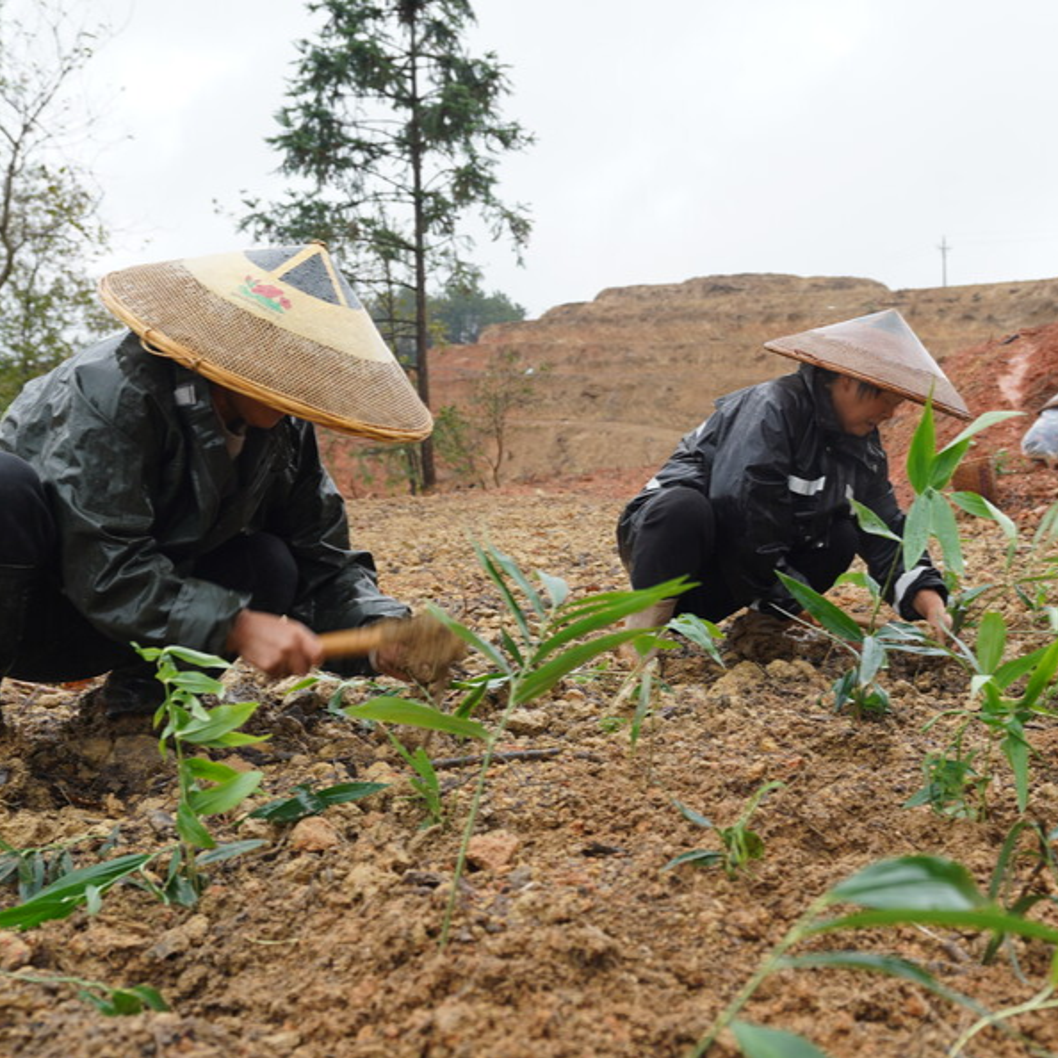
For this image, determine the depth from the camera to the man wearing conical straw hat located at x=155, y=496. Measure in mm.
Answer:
1784 mm.
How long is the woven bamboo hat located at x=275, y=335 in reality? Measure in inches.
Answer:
It measures roughly 18.1 in.
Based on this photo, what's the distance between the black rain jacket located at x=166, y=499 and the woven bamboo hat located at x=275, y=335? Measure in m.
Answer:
They're about 0.356 m apart.
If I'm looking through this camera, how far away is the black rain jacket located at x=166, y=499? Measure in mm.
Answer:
Maybe 1799 mm.
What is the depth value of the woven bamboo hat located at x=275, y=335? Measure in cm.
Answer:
It's roughly 161.3 cm from the lens.
